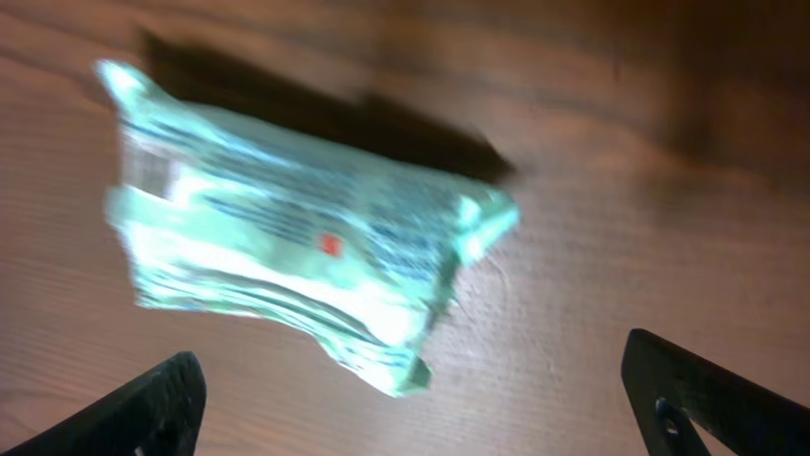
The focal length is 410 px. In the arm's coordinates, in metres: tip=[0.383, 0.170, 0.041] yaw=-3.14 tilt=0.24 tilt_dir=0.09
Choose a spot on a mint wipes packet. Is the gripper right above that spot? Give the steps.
Mint wipes packet: pixel (296, 232)
Where the gripper would land: (419, 319)
Offset right in the image ≈ -0.034 m
Offset up in the image ≈ 0.023 m
Image right, in the arm's axes = (cos(yaw), sin(yaw)) = (cos(-3.14), sin(-3.14)) = (-1.000, -0.002)
Image up, in the arm's axes = (-sin(yaw), cos(yaw)) = (0.002, -1.000)
Move = offset right × image right + offset up × image up = -0.034 × (-1.000, -0.002) + 0.023 × (0.002, -1.000) = (0.034, -0.023) m
Target = tip + move = (0.383, 0.170) + (0.034, -0.023) = (0.417, 0.147) m
Length of the move = √(0.034² + (-0.023)²) = 0.041 m
Lined up (within 0.02 m)? 0.041 ≥ 0.02, so no
